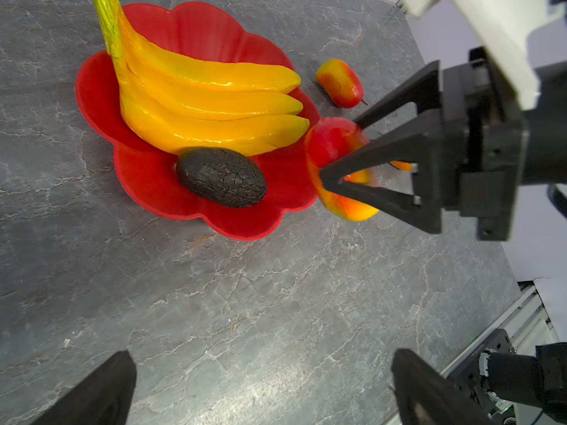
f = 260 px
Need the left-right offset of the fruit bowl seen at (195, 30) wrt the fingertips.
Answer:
0.066m left
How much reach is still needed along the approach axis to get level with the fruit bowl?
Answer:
roughly 0.298m
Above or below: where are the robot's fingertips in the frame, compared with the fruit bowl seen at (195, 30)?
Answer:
below
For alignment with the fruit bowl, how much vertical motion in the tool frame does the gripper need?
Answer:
0.135m up
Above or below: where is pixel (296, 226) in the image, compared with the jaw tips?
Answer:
above
